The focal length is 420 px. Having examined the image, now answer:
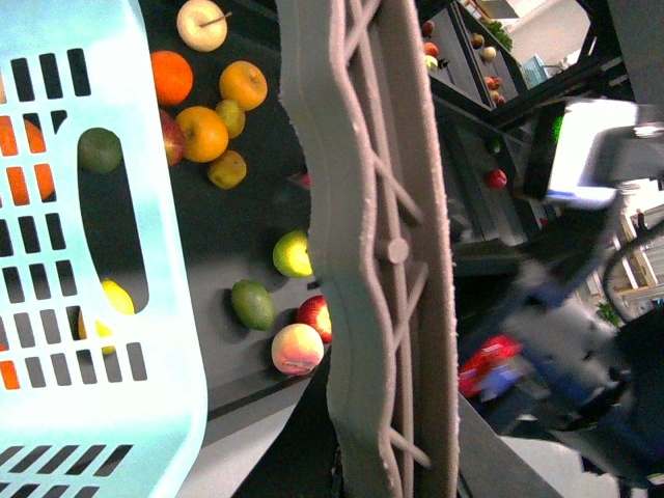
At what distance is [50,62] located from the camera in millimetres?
241

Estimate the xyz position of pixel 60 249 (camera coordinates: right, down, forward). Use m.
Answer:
(-0.174, -0.002, 0.264)

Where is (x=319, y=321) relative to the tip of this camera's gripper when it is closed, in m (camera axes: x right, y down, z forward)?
(-0.029, 0.087, 0.558)

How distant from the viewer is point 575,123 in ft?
0.513

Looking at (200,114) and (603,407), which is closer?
(603,407)

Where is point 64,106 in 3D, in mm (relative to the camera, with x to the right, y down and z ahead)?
(-154, -84, 236)

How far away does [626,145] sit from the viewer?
0.160 m

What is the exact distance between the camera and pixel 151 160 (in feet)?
0.755

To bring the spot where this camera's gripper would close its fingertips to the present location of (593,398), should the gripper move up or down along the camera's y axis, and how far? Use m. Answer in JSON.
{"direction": "down", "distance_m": 0.044}

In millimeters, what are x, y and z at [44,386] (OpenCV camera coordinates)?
(-181, 84, 258)

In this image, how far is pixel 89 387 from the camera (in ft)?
0.837

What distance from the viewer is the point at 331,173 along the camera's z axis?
0.213 ft

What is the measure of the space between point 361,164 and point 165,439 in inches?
9.11

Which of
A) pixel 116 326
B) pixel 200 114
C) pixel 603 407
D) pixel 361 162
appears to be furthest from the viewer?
pixel 200 114

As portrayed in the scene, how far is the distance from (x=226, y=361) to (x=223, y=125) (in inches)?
13.66

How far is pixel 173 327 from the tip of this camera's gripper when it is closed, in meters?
0.176

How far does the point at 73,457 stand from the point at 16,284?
0.110m

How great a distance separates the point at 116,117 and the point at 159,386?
15.7 centimetres

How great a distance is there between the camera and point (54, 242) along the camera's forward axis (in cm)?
26.3

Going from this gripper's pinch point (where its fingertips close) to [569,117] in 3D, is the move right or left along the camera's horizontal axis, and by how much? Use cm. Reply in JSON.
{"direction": "right", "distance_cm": 8.2}

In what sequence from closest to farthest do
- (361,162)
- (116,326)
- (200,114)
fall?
1. (361,162)
2. (116,326)
3. (200,114)

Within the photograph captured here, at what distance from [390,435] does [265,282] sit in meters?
0.613

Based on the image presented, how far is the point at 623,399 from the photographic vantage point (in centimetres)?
18.3

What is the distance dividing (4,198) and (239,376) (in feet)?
1.313

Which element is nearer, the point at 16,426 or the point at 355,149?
the point at 355,149

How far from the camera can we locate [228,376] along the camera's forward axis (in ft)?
1.853

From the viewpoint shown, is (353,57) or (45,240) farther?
(45,240)
